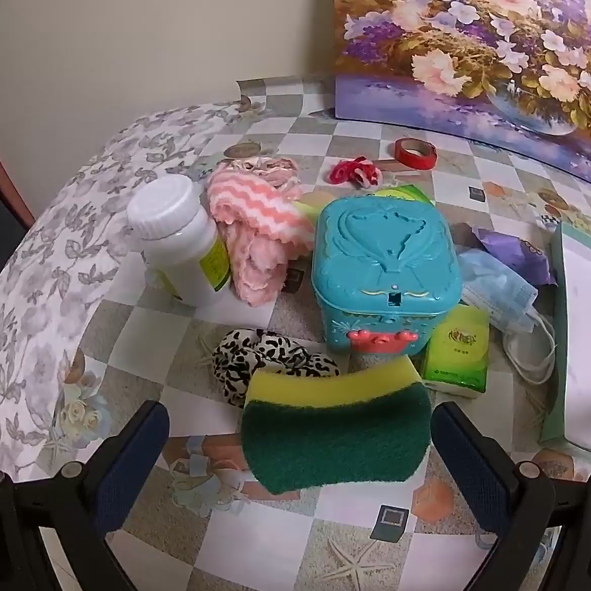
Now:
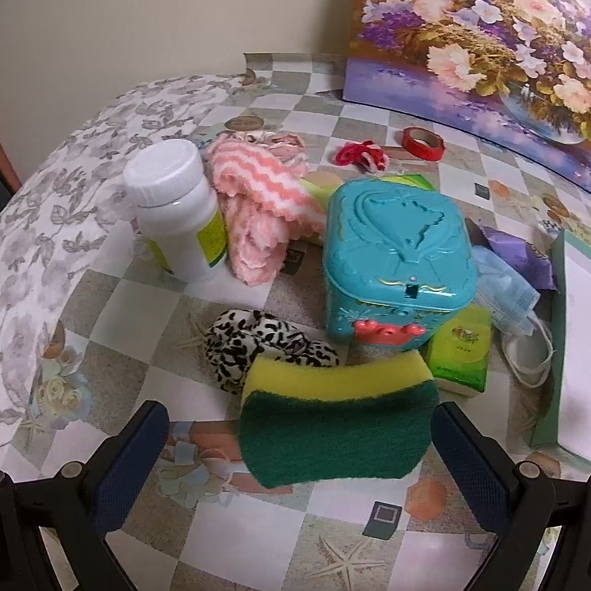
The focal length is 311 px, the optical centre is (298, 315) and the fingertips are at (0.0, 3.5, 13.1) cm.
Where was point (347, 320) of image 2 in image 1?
[341, 332]
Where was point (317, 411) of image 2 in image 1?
[310, 418]
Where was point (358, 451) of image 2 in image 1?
[354, 454]
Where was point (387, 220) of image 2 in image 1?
[368, 233]
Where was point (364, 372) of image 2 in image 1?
[356, 379]
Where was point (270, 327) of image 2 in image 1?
[271, 343]
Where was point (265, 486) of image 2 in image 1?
[272, 492]
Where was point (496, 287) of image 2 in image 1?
[492, 287]
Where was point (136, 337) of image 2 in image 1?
[150, 360]
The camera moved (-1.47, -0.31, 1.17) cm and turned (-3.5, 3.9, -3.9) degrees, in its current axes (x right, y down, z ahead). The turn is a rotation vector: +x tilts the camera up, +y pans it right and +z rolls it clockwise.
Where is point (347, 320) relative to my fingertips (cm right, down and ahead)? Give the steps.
Match in image 1: (341, 332)
Lens distortion: small
With the camera's turn undone = (341, 332) rotated by (3.5, -3.9, 3.9) degrees = (319, 315)
Disparity in x = 319 - 347 = -28 px
Pixels from centre = 319 - 298 = 21 px
Depth = (focal length · move right - pixels from centre · move ahead) / disparity = (311 · (-1.47) - 21 · 1.17) / (-28) = (-457.17 - 24.57) / (-28) = -481.74 / (-28) = 17.2 cm
Right of the camera = (x - centre x) · depth / focal length = (347 - 298) · 17.2 / 311 = 2.7 cm
Down from the camera = (y - centre y) · depth / focal length = (320 - 315) · 17.2 / 311 = 0.3 cm
Offset = (right, down, depth) - fingertips = (2.7, 0.3, 17.2) - (0.0, 3.5, 13.1) = (2.7, -3.2, 4.1) cm
Between the fingers? no
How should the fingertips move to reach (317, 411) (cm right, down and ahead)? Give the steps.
Match in image 1: (310, 418)
Lens distortion: small
With the camera's turn undone = (310, 418) rotated by (3.5, -3.9, 3.9) degrees = (283, 397)
Disparity in x = 283 - 317 = -34 px
Pixels from centre = 283 - 298 = -15 px
Depth = (focal length · move right - pixels from centre · move ahead) / disparity = (311 · (-1.47) - (-15) · 1.17) / (-34) = (-457.17 - (-17.55)) / (-34) = -439.62 / (-34) = 12.9 cm
Right of the camera ≈ 0.8 cm
Down from the camera ≈ 4.2 cm
Offset = (right, down, depth) - fingertips = (0.8, 4.2, 12.9) - (0.0, 3.5, 13.1) = (0.8, 0.7, -0.2) cm
Between the fingers? yes
